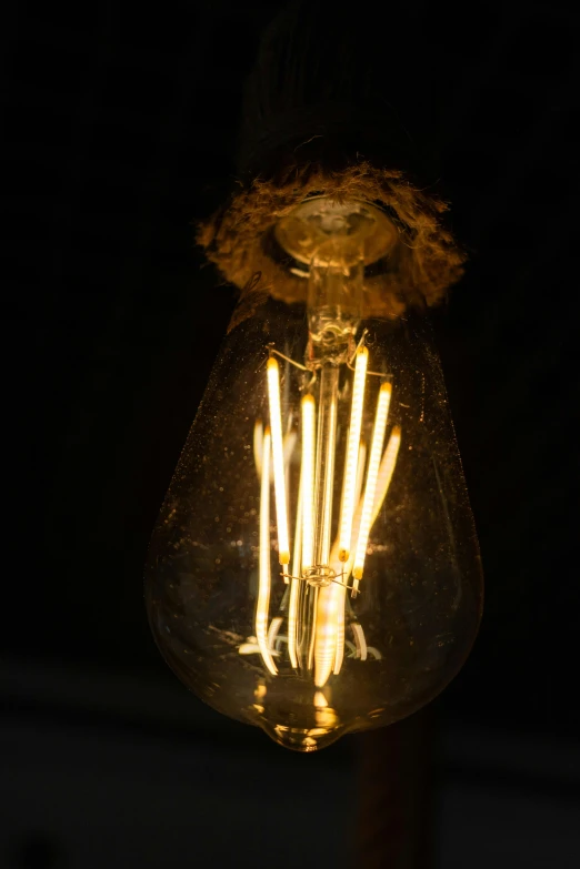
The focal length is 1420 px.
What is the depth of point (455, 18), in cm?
30.3
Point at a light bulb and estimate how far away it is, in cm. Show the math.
Position in the image: (319, 507)
Opposite edges: (306, 747), (337, 205)
Size in the image = √((337 − 306)² + (747 − 205)²) = 543 px
Actual size ≈ 10.3 cm
Distance from the camera = focal length × actual size / size in the image = 1420 × 10.3 / 543 = 26.9 cm
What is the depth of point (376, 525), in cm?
26.7
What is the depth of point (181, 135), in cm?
33.8
